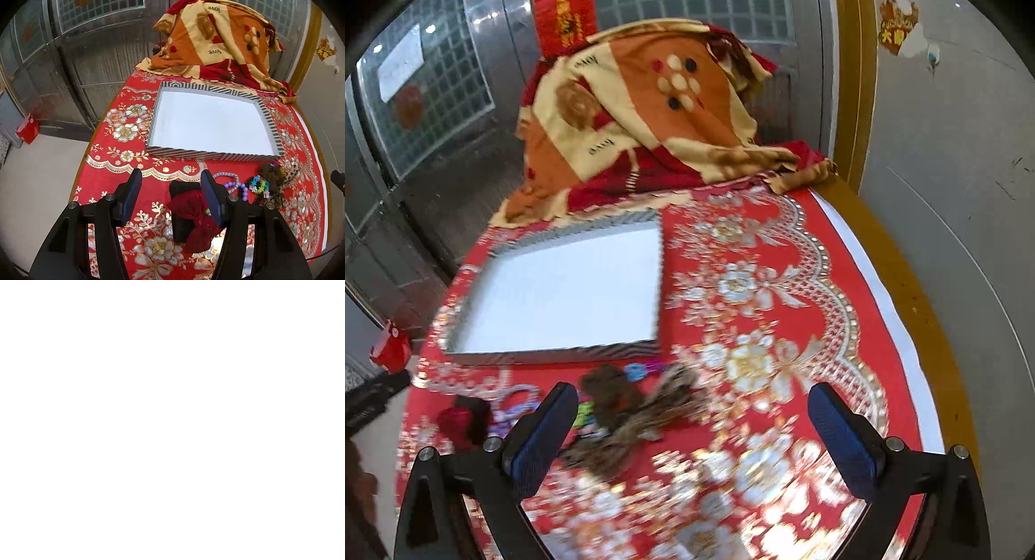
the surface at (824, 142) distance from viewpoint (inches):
26.9
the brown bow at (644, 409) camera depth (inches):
8.5
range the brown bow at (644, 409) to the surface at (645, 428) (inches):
0.7
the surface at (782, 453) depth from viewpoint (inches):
7.7
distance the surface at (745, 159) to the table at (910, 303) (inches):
14.8
